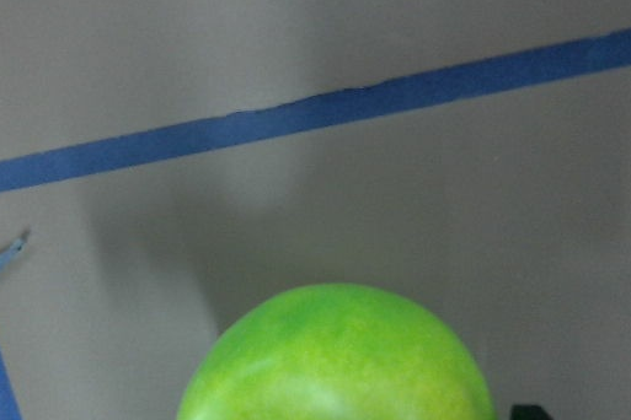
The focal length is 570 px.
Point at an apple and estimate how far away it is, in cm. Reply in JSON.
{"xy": [338, 398], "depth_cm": 13.7}
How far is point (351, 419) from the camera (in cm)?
13.6
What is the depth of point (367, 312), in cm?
15.1
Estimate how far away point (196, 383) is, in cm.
15.7
